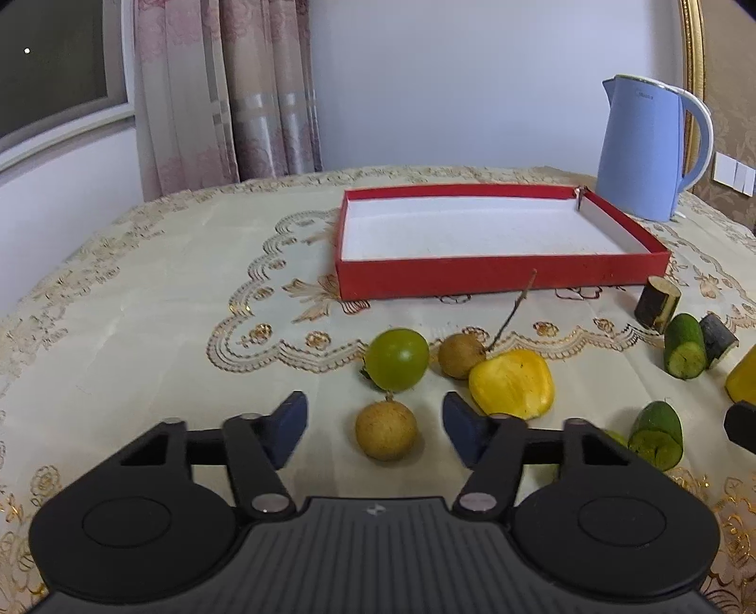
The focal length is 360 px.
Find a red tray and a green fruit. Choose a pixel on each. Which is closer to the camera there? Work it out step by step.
Red tray: pixel (450, 237), depth ≈ 34.8 cm
Green fruit: pixel (397, 354), depth ≈ 18.2 cm
Compare the depths: 18.2 < 34.8
Closer: green fruit
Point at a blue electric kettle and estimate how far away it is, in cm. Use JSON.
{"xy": [641, 177], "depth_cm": 40.4}
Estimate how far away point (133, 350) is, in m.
0.231
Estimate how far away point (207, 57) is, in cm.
64.0
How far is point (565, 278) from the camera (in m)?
0.259
